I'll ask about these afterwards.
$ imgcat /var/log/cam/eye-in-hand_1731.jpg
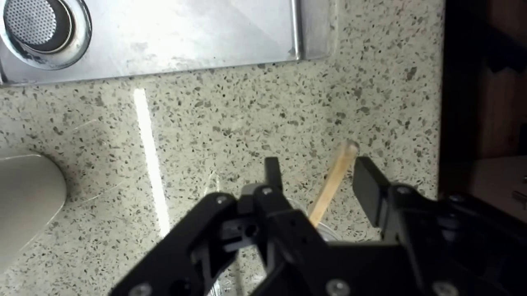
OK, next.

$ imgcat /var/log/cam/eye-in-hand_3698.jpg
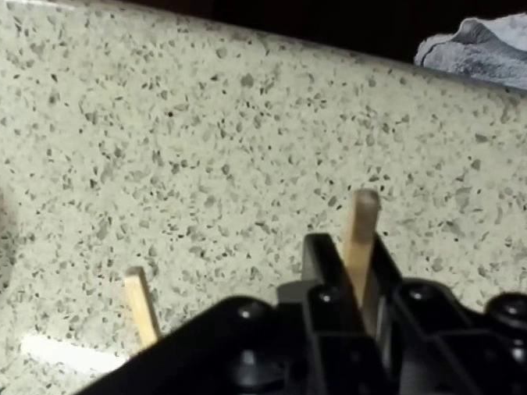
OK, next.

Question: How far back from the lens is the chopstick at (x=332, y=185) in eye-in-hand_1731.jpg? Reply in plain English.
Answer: Relative to the camera, the chopstick at (x=332, y=185) in eye-in-hand_1731.jpg sits at a depth of 14.6 cm.

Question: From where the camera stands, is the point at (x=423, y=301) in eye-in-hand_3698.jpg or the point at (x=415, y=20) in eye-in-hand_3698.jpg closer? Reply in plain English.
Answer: Between the point at (x=423, y=301) in eye-in-hand_3698.jpg and the point at (x=415, y=20) in eye-in-hand_3698.jpg, the one closer to the camera is the point at (x=423, y=301) in eye-in-hand_3698.jpg.

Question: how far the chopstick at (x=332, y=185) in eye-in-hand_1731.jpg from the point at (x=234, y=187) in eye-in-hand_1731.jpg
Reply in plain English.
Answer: The chopstick at (x=332, y=185) in eye-in-hand_1731.jpg and the point at (x=234, y=187) in eye-in-hand_1731.jpg are 12.9 cm apart.

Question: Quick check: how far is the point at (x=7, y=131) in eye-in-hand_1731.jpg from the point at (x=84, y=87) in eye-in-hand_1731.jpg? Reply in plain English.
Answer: The Euclidean distance from the point at (x=7, y=131) in eye-in-hand_1731.jpg to the point at (x=84, y=87) in eye-in-hand_1731.jpg measures 7.3 cm.

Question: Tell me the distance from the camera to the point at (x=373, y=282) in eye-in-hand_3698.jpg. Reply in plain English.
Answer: From the lens, the point at (x=373, y=282) in eye-in-hand_3698.jpg is about 14.9 cm away.

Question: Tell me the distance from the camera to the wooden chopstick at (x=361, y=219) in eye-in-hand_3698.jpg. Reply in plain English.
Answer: From where the picture was taken, the wooden chopstick at (x=361, y=219) in eye-in-hand_3698.jpg is about 15.2 cm away.

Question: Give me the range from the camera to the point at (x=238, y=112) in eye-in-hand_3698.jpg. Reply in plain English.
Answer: The point at (x=238, y=112) in eye-in-hand_3698.jpg has a depth from the camera of 25.1 cm.

